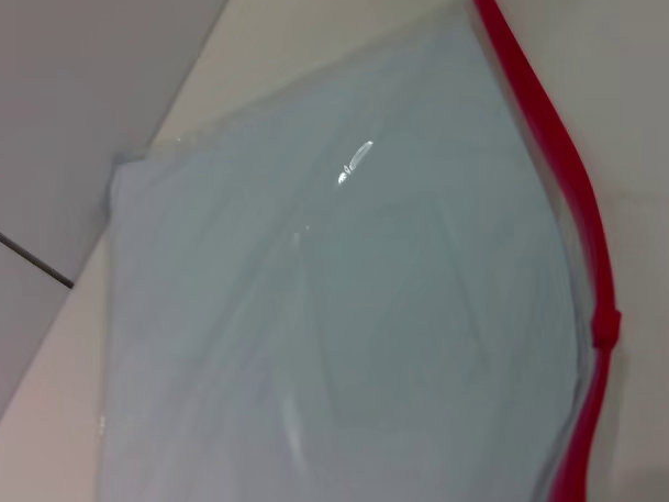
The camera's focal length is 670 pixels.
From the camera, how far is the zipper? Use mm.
275 mm
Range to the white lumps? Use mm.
I can't tell, because I don't see any white lumps.
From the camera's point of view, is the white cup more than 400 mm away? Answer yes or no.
I can't see the white cup here.
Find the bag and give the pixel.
349,316
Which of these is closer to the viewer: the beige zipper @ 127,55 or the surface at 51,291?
This image doesn't seem to have a beige zipper in it.
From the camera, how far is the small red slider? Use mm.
224 mm
